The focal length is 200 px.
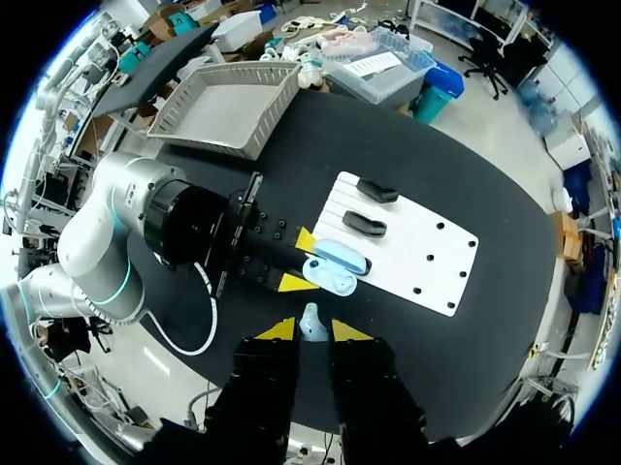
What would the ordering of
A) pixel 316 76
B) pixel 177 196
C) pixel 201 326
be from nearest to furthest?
pixel 177 196
pixel 201 326
pixel 316 76

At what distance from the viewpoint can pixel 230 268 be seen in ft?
0.605

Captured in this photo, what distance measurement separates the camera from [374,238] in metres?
0.325

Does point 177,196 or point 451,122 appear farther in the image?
point 451,122

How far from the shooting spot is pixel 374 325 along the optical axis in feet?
1.050

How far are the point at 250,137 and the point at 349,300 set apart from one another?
0.319 m

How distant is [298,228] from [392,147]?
0.286 m

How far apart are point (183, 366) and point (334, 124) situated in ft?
4.682

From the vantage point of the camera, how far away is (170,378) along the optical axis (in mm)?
910

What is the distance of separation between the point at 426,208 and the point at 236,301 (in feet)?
1.254

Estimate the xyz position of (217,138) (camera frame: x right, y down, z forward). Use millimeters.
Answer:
(-223, -242, 388)

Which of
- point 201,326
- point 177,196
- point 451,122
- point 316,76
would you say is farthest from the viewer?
point 451,122

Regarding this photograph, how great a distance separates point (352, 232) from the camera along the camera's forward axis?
1.081 ft

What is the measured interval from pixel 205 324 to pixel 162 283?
14.8cm

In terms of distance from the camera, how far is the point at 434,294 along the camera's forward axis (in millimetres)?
305

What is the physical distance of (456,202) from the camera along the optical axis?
1.054 ft

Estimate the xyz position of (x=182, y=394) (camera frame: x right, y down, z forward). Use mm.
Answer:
(-907, 1045, 891)

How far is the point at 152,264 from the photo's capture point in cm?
37.9

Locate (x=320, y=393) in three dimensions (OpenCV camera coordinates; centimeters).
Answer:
(1.1, 29.3, 31.9)

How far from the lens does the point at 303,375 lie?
0.325m

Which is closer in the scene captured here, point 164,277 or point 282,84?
point 282,84

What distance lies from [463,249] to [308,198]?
30.2cm

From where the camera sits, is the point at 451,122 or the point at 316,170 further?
the point at 451,122
